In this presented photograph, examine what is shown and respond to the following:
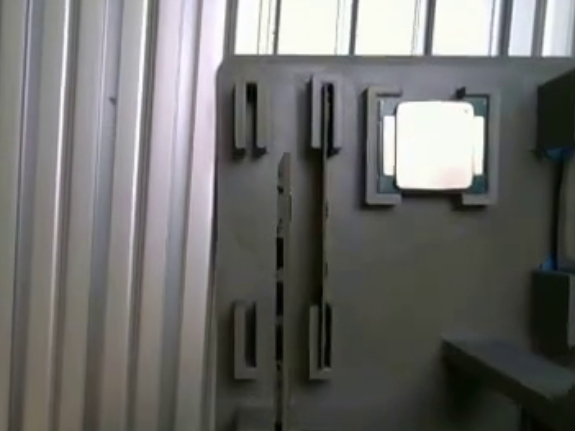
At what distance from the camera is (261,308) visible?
325 millimetres

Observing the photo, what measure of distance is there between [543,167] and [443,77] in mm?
68

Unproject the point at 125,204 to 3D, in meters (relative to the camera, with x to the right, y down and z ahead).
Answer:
(-0.084, -0.006, 0.329)

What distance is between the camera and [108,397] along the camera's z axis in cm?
32.4

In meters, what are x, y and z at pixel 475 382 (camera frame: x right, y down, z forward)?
(0.096, 0.086, 0.333)

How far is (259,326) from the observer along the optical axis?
32.3 cm

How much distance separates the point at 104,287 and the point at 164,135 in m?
0.085

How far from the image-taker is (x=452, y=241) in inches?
13.23

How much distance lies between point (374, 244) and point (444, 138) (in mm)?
61

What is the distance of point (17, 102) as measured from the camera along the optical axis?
0.327 metres

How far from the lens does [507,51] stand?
0.351 metres

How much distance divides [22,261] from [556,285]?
0.264 m

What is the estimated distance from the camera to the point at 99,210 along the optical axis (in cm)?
32.9

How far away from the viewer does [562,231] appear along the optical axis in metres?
0.330

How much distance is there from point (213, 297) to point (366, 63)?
14.2 cm

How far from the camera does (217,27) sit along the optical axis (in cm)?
33.8

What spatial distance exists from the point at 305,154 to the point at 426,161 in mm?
59

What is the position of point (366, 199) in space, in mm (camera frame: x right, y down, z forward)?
(39, -7, 330)
